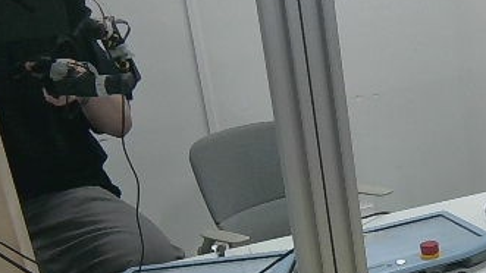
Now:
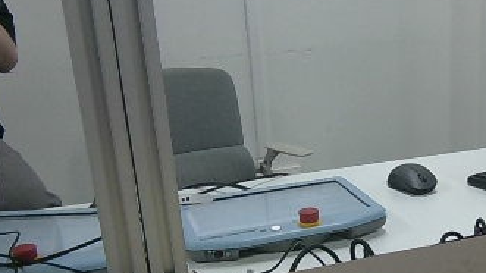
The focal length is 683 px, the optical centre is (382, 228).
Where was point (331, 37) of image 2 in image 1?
[395, 81]
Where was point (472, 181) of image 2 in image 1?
out of view
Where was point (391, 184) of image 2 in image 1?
out of view
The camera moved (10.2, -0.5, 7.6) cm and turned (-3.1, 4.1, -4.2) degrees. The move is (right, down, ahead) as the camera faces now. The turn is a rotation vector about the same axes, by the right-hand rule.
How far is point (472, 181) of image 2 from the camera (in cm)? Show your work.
In image 1: out of view, so can't triangulate
Depth ≈ 124.2 cm
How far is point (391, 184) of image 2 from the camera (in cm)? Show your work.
In image 1: out of view, so can't triangulate
Depth ≈ 124.3 cm
